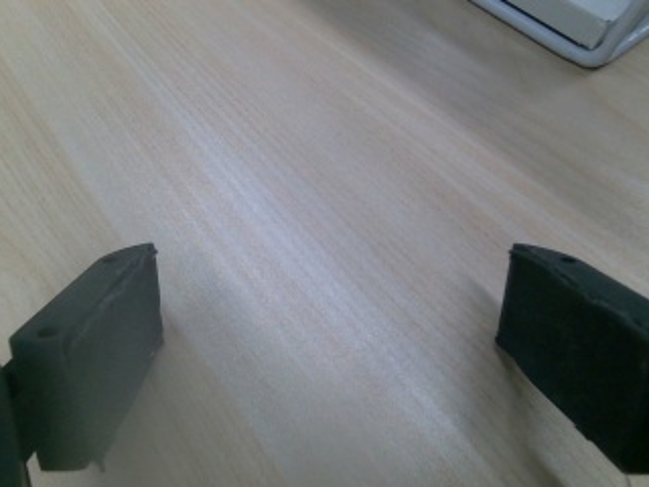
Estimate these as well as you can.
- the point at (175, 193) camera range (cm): 11.7
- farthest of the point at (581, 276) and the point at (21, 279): point at (21, 279)
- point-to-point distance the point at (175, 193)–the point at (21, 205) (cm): 4.2
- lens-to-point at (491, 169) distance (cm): 12.6
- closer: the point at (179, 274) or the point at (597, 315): point at (597, 315)
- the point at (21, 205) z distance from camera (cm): 11.3
